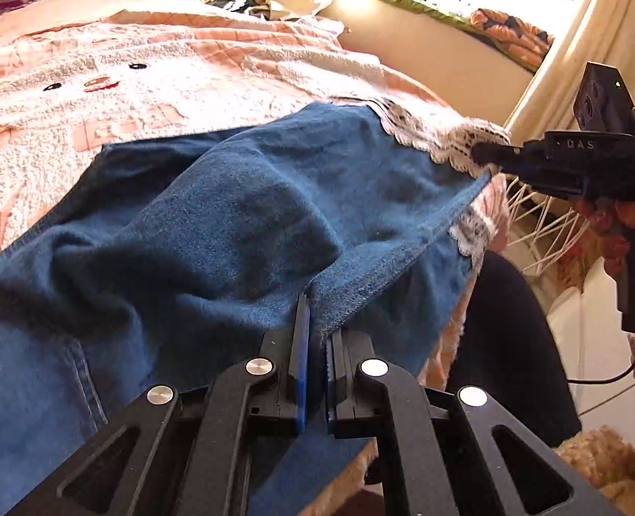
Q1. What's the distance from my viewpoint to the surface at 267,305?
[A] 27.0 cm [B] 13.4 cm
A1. B

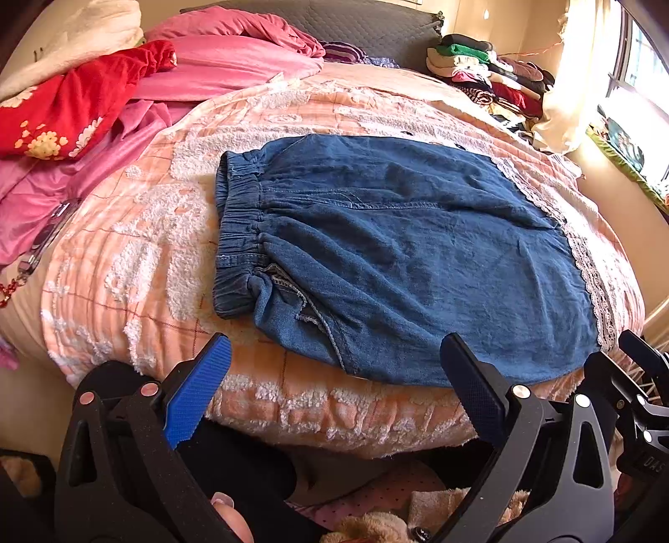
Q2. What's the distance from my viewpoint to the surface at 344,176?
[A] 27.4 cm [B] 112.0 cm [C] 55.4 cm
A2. A

